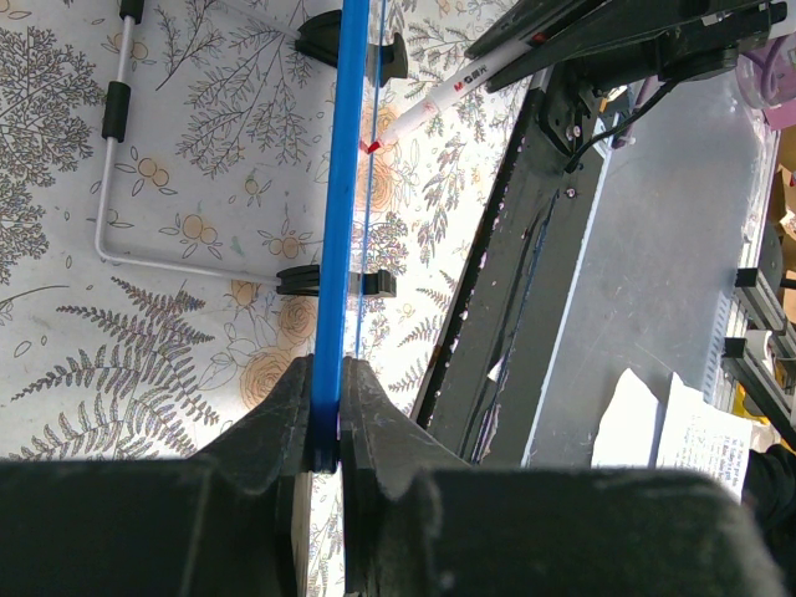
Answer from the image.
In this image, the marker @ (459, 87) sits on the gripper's right.
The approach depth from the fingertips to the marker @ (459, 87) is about 13.1 cm.
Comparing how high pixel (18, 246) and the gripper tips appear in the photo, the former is higher.
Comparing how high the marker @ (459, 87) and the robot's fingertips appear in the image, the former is higher.
